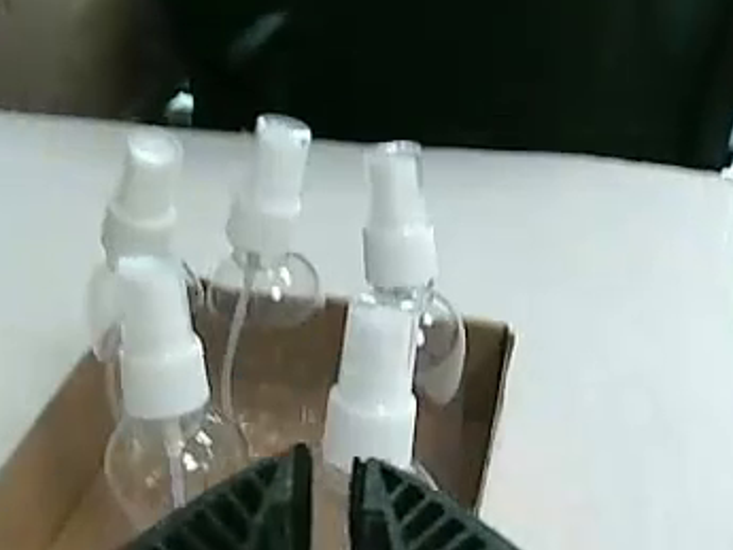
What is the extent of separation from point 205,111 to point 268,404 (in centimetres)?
45.7

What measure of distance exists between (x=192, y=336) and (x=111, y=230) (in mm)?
71

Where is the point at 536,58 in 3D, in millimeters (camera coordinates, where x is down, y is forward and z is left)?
(-152, 679, -119)

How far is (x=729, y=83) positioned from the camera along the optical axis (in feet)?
2.268

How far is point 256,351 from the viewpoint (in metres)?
0.371

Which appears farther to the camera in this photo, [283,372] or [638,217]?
[638,217]

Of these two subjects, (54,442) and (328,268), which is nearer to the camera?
(54,442)

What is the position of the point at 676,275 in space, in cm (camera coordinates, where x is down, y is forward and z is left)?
(0.0, 47.9, -15.5)

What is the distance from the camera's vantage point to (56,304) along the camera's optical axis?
1.545 feet

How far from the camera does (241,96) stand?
76.4 centimetres

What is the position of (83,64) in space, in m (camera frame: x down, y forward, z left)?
(-0.314, 1.457, 0.423)

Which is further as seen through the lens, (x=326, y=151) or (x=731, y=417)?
(x=326, y=151)

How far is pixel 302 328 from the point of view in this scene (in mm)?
368

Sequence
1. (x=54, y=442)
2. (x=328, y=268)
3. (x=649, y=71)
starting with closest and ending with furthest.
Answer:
1. (x=54, y=442)
2. (x=328, y=268)
3. (x=649, y=71)

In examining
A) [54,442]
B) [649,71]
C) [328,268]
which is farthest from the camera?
[649,71]

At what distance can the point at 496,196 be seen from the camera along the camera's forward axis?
0.540m

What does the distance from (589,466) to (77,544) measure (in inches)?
7.88

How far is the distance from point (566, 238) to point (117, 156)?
273mm

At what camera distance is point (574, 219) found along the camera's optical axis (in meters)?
0.519

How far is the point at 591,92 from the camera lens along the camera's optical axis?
70.0 cm

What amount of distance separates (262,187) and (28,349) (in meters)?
0.187

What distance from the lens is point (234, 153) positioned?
1.916ft

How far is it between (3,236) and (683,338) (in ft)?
1.161
